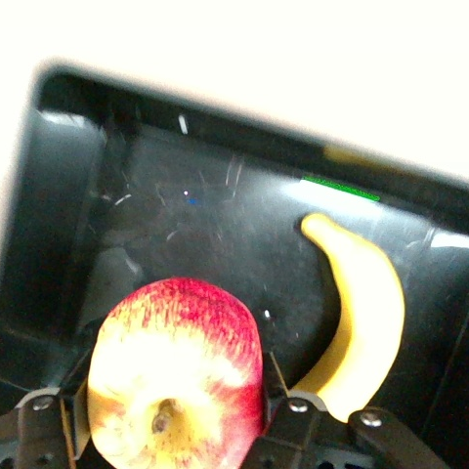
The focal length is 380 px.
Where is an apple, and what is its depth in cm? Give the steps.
Pixel: (175, 395)
Opposite edges: (89, 373), (261, 373)
Span in the image = 261 − 89 = 172 px
Physical span ≈ 5.8 cm
Depth = focal length × physical span ÷ span in the image = 380 × 5.8 ÷ 172 = 12.8 cm
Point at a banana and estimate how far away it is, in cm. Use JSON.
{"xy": [355, 363], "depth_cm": 25.1}
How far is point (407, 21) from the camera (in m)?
0.258
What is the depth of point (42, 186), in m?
0.208
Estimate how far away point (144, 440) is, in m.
0.124
